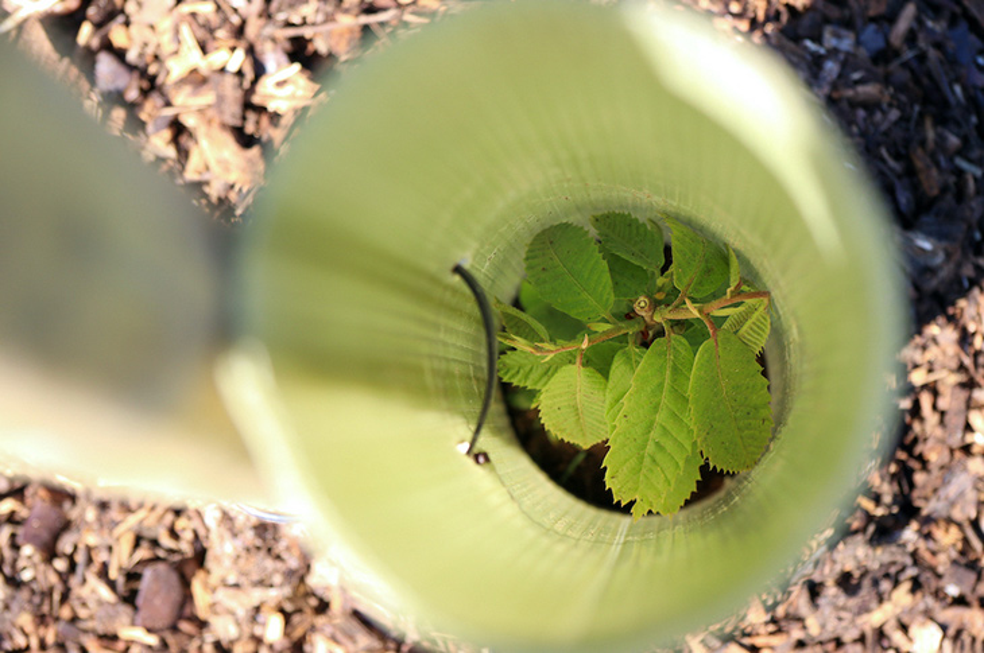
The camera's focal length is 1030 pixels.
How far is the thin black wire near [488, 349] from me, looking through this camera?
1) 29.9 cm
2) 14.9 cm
1
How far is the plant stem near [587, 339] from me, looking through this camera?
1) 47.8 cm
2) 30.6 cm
2
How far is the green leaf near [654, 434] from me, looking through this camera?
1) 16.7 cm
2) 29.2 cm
2
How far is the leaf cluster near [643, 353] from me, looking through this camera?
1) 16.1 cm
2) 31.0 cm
2
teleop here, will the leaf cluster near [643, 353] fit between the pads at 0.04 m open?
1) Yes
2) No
2
